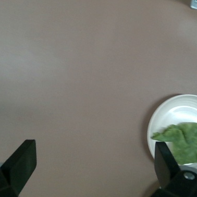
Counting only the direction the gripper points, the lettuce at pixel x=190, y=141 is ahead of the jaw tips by 31.3 centimeters.
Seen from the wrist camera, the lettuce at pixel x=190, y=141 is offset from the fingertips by 20.9 centimeters to the right.
